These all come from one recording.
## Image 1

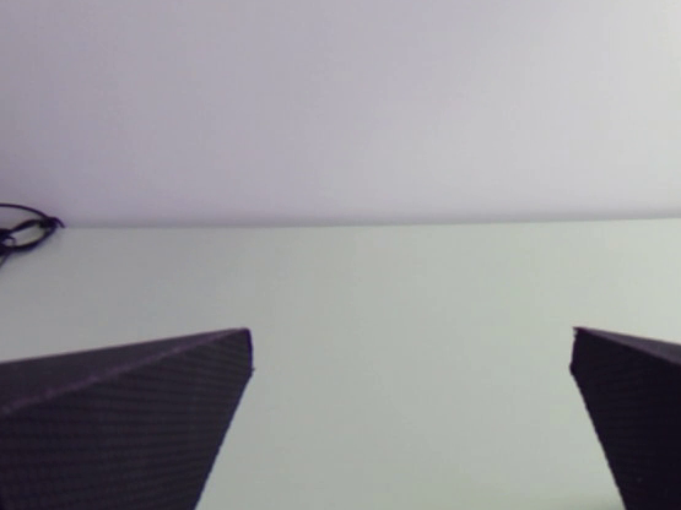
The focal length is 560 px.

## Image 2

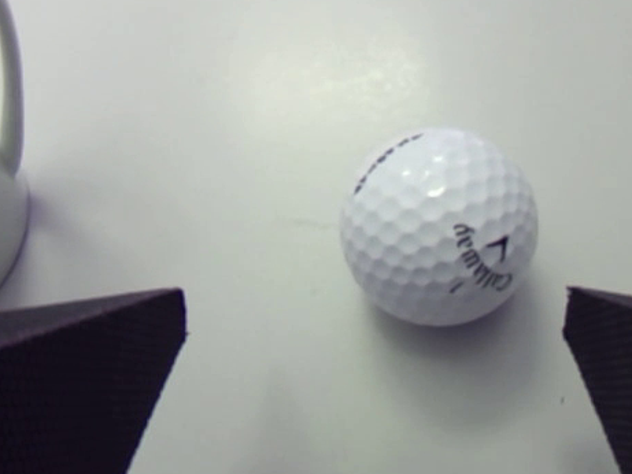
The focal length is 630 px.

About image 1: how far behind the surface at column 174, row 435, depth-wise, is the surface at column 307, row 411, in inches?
around 15.9 in

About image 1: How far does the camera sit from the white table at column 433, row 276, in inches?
around 27.4 in

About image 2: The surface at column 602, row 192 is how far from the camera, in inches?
around 6.0 in

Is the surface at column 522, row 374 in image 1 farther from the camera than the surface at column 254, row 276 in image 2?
yes

